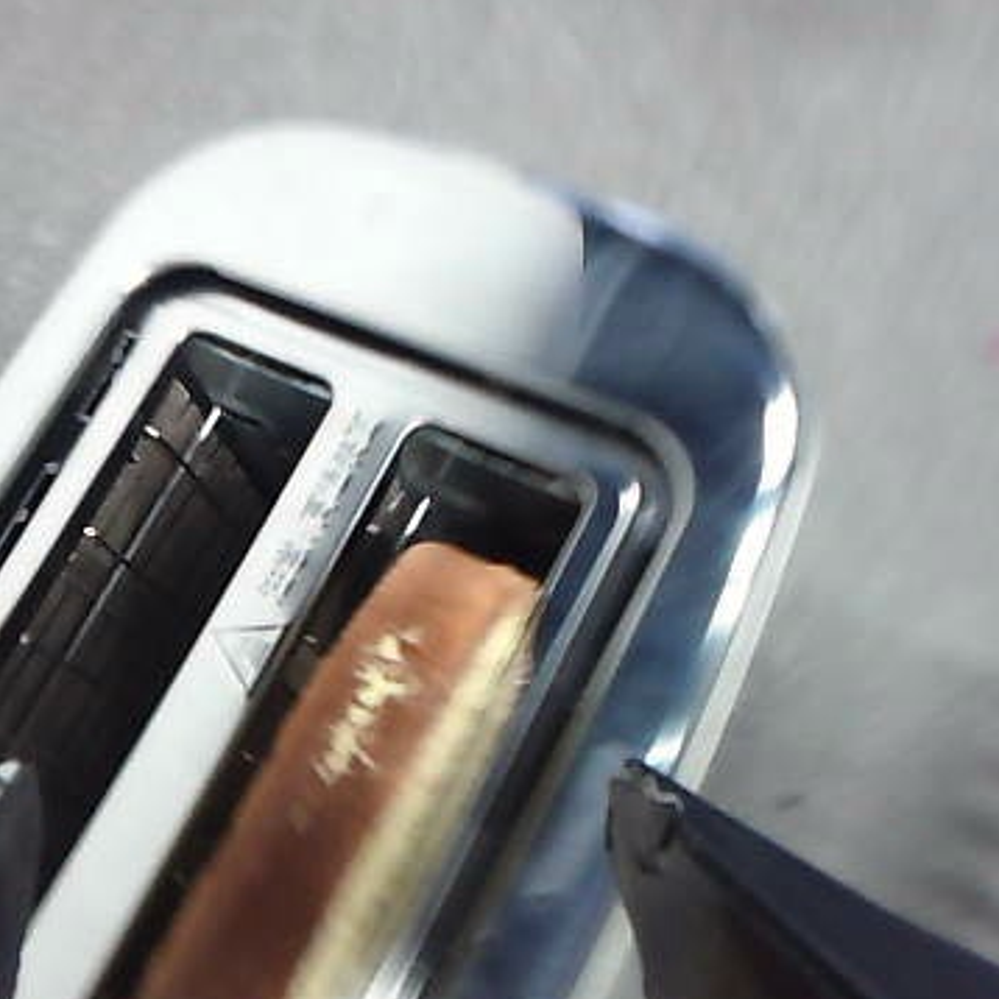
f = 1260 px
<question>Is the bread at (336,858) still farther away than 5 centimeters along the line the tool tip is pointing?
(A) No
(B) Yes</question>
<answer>A</answer>
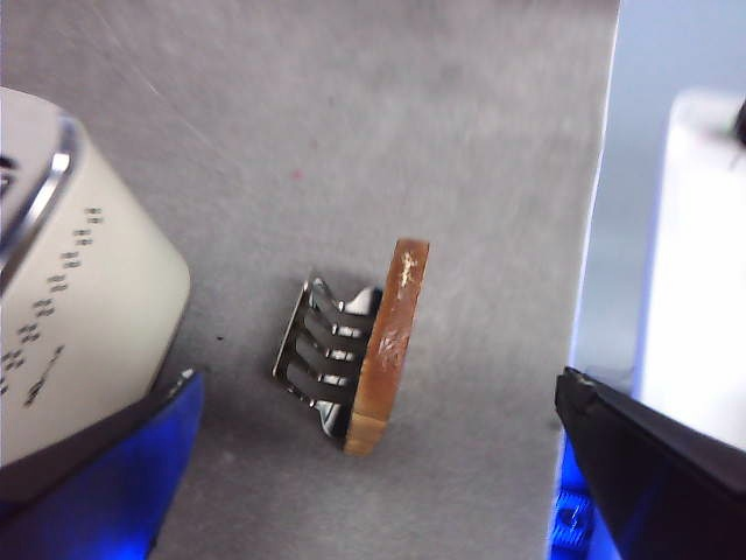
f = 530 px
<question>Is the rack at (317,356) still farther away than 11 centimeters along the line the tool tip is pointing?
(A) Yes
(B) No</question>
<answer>A</answer>
